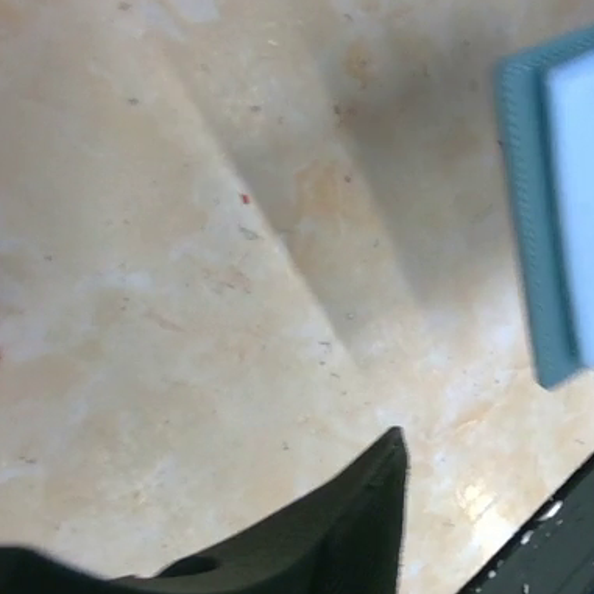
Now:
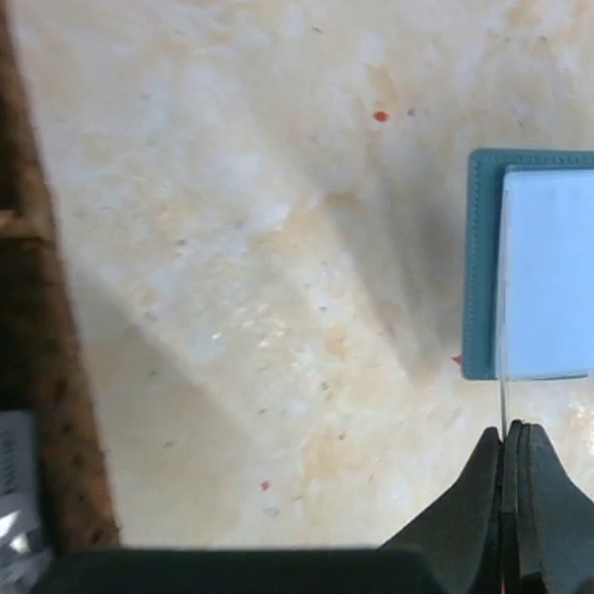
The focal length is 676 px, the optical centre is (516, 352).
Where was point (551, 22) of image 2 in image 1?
out of view
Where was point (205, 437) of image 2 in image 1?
[177, 111]
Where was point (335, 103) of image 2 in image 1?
out of view
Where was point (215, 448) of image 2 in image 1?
[189, 129]
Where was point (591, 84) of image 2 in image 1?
out of view
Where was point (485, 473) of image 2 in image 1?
on the gripper
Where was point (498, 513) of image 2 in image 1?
on the gripper
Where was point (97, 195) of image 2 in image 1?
out of view
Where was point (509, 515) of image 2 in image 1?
on the gripper
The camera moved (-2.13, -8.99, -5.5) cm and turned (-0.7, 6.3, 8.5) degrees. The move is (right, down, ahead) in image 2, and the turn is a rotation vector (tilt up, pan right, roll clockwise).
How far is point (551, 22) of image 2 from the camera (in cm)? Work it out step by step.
Match in image 1: out of view, so can't triangulate
Depth by eye ≈ 36.9 cm
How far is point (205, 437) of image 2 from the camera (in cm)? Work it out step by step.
Match in image 1: (177, 111)
Lens distortion: small
Corrected for the turn = (177, 111) rotated by (0.7, -6.3, -8.5) degrees = (41, 147)
Disparity in y = 147 - 437 = -290 px
Pixels from centre = 147 - 352 = -205 px
Depth = (focal length · move down - pixels from centre · move ahead) / disparity = (676 · (-8.99) - (-205) · (-5.5)) / (-290) = (-6077.24 - 1127.5) / (-290) = -7204.74 / (-290) = 24.8 cm
